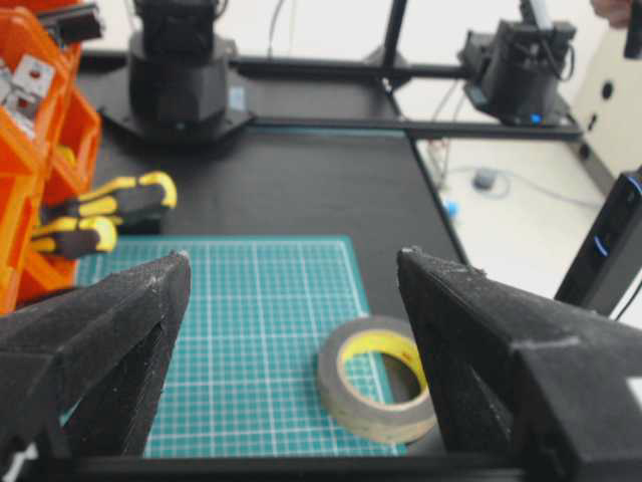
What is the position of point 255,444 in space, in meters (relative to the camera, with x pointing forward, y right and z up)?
(0.522, -0.034, -0.166)

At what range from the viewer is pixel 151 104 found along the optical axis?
0.796m

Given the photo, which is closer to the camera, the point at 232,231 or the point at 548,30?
the point at 232,231

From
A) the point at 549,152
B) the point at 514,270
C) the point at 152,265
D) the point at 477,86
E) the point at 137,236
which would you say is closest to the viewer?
the point at 152,265

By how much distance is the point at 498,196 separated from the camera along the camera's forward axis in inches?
80.64

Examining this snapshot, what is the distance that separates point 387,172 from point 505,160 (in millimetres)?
1529

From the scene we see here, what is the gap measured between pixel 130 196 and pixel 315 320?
0.250 m

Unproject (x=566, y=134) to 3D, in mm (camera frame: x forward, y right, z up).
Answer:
(913, 385, 151)

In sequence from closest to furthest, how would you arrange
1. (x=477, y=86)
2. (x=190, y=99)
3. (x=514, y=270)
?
(x=190, y=99) < (x=477, y=86) < (x=514, y=270)

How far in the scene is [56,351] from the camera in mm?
95

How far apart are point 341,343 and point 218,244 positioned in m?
0.185

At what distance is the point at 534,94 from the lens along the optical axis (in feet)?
2.945

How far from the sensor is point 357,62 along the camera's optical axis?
3.243 ft

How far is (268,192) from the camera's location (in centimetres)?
75.6

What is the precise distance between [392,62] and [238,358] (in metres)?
0.589

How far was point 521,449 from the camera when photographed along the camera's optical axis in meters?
0.099

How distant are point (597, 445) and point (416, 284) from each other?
6.4cm

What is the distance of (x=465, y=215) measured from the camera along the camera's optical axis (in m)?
1.955

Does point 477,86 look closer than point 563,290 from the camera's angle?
No

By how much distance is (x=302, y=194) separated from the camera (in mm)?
761

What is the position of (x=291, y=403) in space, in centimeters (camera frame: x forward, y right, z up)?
(55.5, -0.5, -14.1)

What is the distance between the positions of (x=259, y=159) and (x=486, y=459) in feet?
2.313
